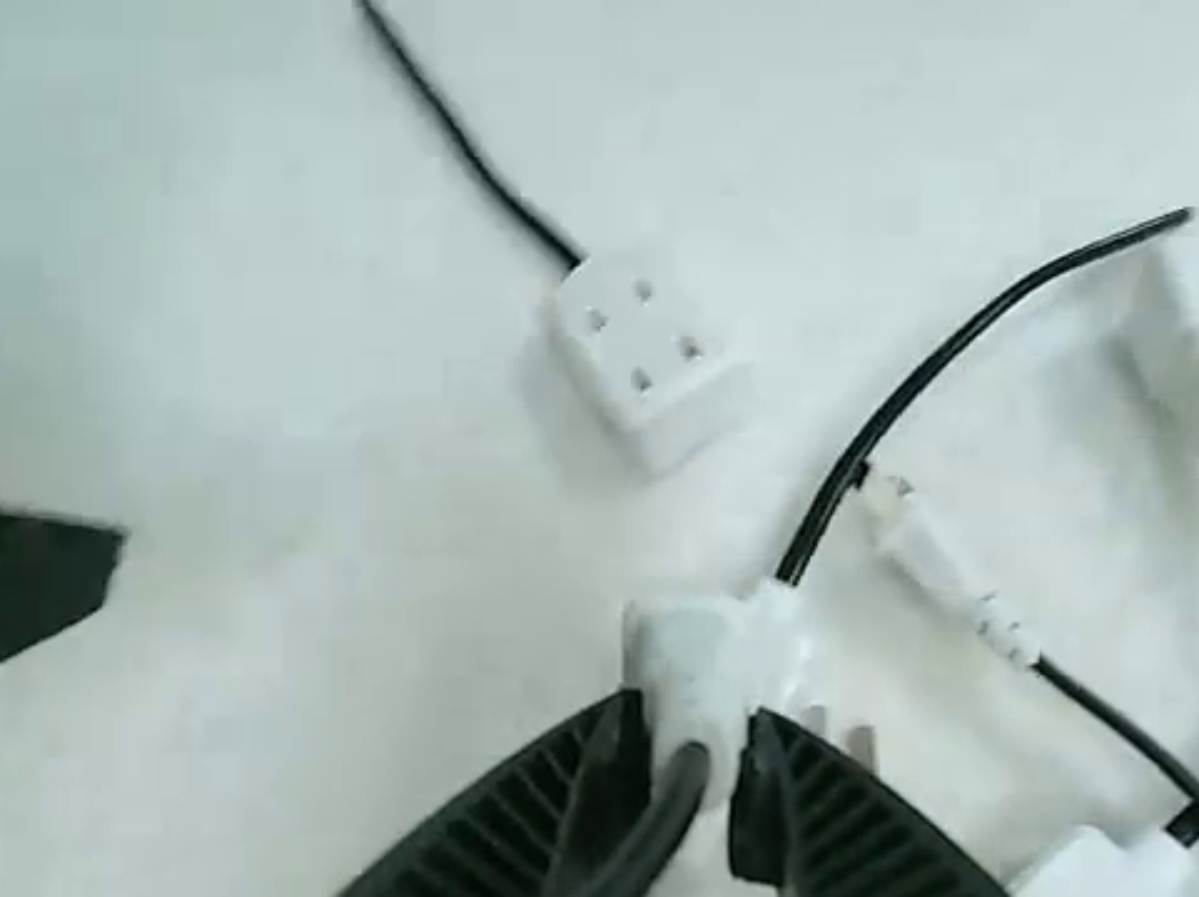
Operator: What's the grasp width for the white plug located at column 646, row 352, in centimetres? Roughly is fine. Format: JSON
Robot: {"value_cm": 3}
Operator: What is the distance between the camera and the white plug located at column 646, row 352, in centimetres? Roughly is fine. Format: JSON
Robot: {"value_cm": 24}
